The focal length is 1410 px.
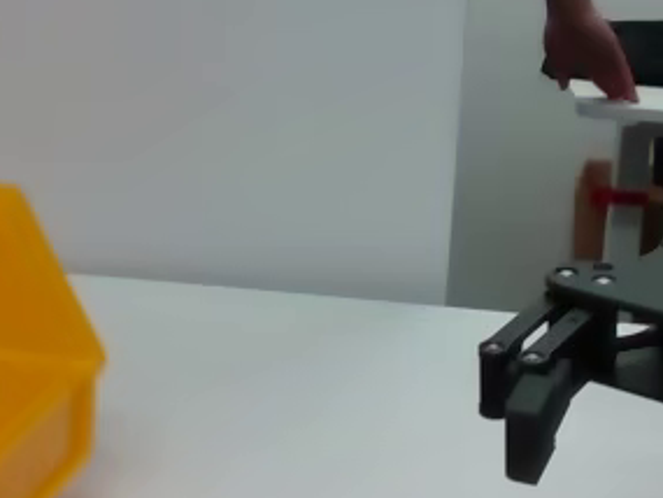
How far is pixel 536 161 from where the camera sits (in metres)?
2.801

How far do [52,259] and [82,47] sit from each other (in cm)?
32.2

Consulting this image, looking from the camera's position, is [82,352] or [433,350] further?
[433,350]

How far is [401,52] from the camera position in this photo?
79.0 centimetres

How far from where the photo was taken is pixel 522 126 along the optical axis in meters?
2.782

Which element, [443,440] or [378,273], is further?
[378,273]

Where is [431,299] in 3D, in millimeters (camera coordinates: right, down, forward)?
(58, 29, 830)

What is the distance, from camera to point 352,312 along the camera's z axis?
0.776m

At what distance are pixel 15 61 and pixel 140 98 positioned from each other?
76 millimetres

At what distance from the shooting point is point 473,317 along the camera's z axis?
0.780 metres

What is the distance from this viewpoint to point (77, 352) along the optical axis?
505mm

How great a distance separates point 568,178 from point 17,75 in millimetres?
2099

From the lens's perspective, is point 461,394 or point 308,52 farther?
point 308,52

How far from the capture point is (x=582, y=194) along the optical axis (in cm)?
273.3

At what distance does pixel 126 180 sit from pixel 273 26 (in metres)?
0.126

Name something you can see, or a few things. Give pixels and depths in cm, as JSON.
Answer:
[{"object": "desk", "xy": [650, 108], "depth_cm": 200.1}]

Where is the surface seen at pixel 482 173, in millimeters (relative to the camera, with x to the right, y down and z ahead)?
(299, -150, 2818)

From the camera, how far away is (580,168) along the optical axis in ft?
9.186
